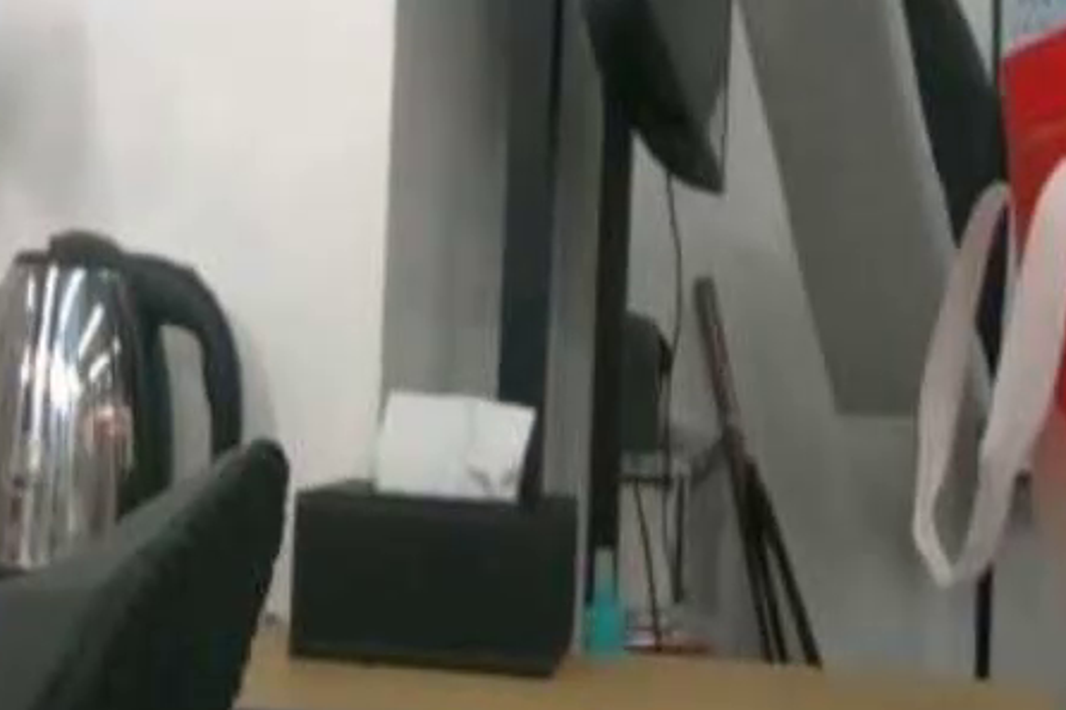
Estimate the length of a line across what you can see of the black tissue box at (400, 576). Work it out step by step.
Physical size ≈ 20.8 cm
Opposite edges: (296, 570), (577, 587)
Size in pixels = √((577 − 296)² + (587 − 570)²) = 282 px
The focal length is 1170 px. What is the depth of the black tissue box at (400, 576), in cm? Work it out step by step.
Depth = focal length × physical size / size in pixels = 1170 × 20.8 / 282 = 86.3 cm
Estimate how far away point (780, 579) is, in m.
3.193
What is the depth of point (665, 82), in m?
1.103
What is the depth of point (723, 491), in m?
3.292
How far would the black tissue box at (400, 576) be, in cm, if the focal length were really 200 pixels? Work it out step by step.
Depth = focal length × physical size / size in pixels = 200 × 20.8 / 282 = 14.8 cm
